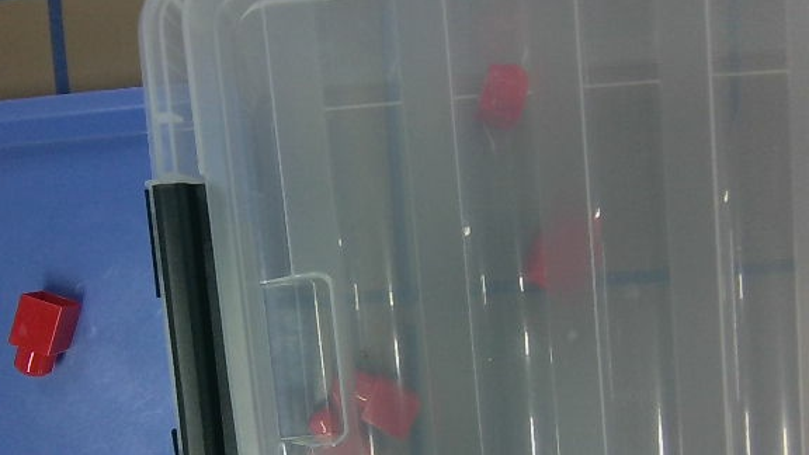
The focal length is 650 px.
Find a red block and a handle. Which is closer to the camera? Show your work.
Red block: pixel (41, 332), depth: about 45.0 cm
Handle: pixel (198, 368), depth: about 31.1 cm
Comparison: 31.1 < 45.0
Closer to the camera: handle
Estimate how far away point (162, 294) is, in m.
0.31
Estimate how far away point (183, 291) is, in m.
0.31
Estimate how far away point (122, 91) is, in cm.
43.9
